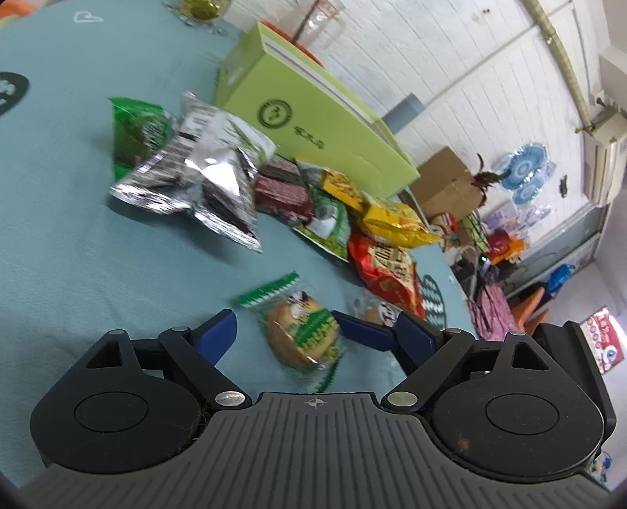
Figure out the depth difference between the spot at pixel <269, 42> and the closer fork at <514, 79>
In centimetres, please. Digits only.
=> Can't see any fork.
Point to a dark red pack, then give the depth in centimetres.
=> <282, 192>, 23.5cm
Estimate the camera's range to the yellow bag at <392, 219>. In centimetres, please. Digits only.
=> 29.3
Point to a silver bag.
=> <204, 176>
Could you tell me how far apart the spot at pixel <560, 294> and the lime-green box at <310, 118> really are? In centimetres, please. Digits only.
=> 370.6
